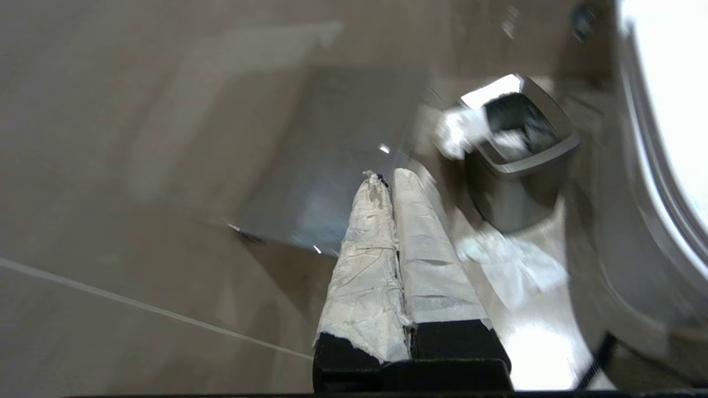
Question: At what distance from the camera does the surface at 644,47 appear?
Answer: Somewhere near 0.526 m.

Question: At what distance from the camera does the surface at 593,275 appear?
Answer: Somewhere near 0.802 m.

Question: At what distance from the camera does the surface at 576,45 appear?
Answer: Somewhere near 0.982 m.

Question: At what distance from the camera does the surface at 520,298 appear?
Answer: Somewhere near 0.810 m.

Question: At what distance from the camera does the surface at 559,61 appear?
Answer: Somewhere near 1.044 m.

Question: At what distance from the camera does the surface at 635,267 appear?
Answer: Somewhere near 0.728 m.

